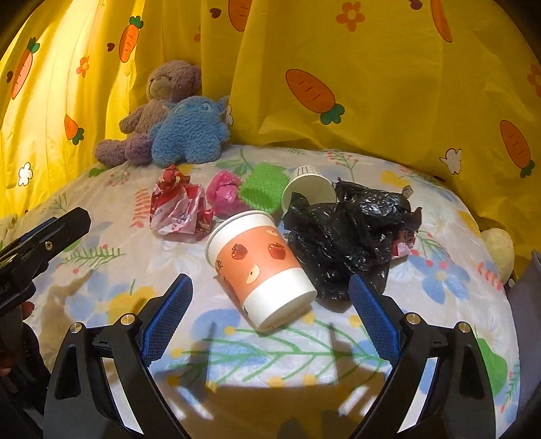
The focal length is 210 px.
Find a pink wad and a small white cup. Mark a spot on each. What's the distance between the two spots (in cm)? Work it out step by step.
Pink wad: pixel (223, 192), depth ≈ 26.0 cm
Small white cup: pixel (306, 188), depth ≈ 24.5 cm
Difference in the image plane ≈ 10.2 cm
Depth difference = 26.0 - 24.5 = 1.5 cm
Total distance = √(difference in the image plane² + depth difference²) = √(10.2² + 1.5²) = 10.3 cm
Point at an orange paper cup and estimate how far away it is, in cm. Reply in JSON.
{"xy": [259, 268], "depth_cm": 14.0}
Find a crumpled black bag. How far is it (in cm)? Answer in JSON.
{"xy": [348, 232], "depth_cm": 17.1}
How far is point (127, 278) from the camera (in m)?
0.188
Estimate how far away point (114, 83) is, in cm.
41.2
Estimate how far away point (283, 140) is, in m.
0.458
